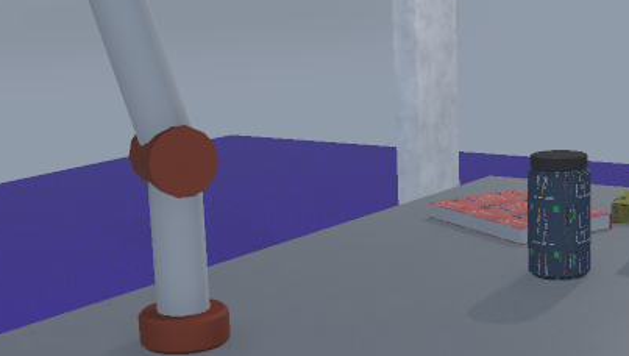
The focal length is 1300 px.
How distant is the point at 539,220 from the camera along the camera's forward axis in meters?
1.48

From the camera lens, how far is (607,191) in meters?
1.99

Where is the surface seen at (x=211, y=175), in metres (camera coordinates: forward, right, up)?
(1.267, -0.099, 0.002)

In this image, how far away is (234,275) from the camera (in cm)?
158.1

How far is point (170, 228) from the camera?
1275 mm

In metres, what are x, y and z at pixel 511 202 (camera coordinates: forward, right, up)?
(1.837, 0.278, -0.034)

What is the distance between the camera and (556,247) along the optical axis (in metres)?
1.48

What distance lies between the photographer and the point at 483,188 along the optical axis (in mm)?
2062

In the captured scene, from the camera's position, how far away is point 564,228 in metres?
1.47

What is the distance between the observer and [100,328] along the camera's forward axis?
4.539 ft

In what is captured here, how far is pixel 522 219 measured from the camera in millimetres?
1722
